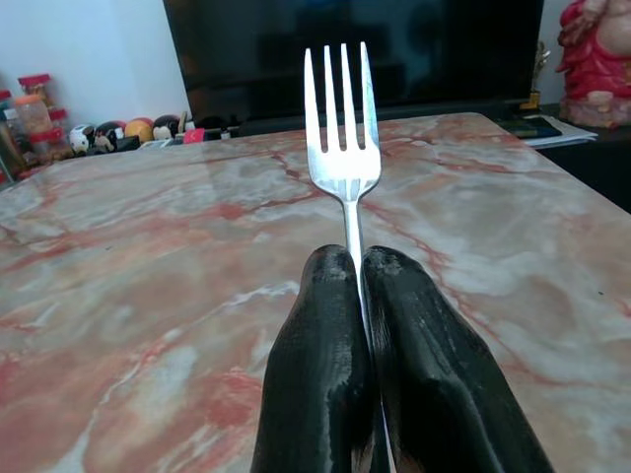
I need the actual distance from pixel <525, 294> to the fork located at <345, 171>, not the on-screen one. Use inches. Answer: 9.3
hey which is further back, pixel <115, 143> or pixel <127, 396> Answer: pixel <115, 143>
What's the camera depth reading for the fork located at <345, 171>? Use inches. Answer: 5.1
